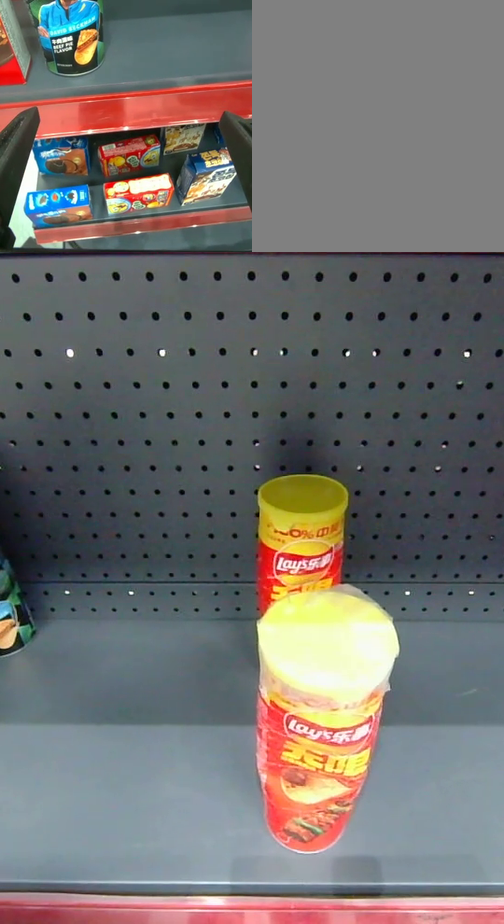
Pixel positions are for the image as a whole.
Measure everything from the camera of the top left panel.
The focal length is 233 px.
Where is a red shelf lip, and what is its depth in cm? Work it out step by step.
Position in the image: (167, 106)
Edge pixels: (119, 94), (122, 130)
Apparent span = √((122 − 119)² + (130 − 94)²) = 36 px
True span ≈ 3.8 cm
Depth = focal length × true span / apparent span = 233 × 3.8 / 36 = 24.6 cm
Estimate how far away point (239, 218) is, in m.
0.58
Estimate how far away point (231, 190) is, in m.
0.58
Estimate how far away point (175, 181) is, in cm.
60.3
